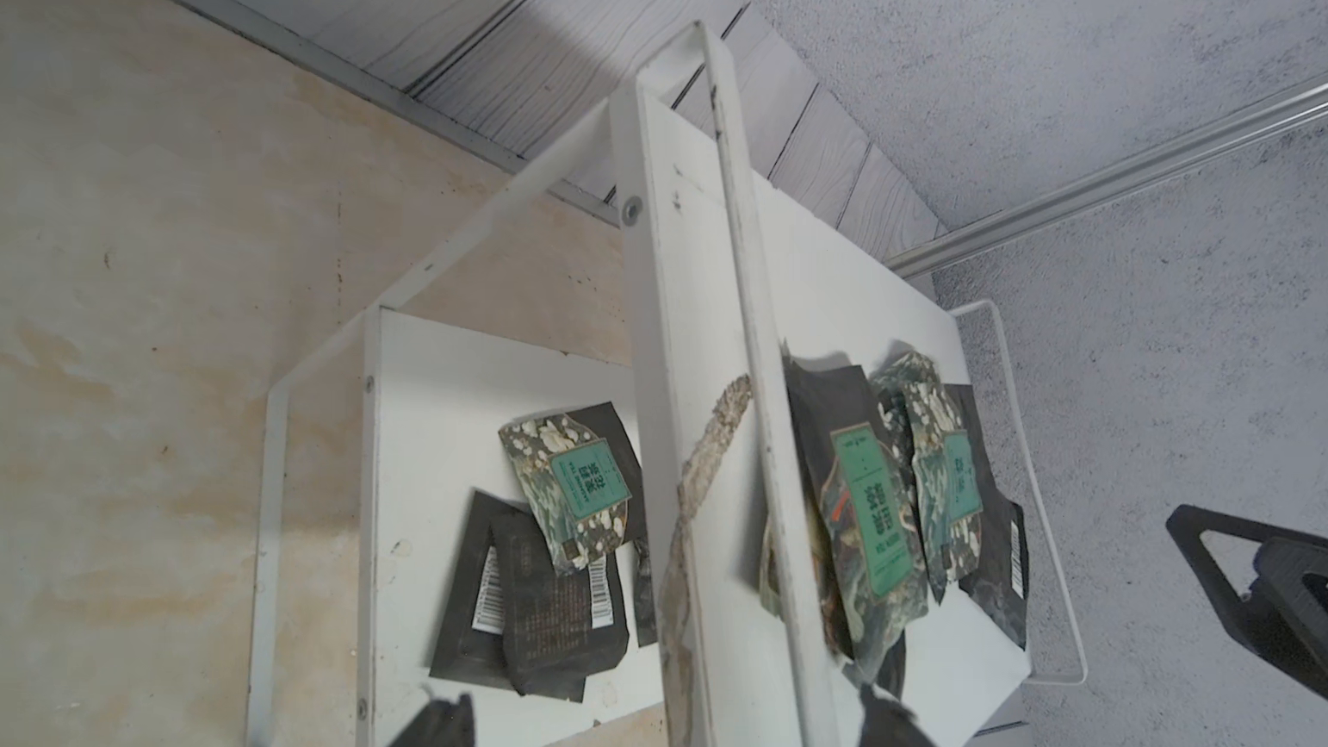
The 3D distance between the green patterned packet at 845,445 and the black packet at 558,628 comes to 179 mm.
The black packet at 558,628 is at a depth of 289 mm.
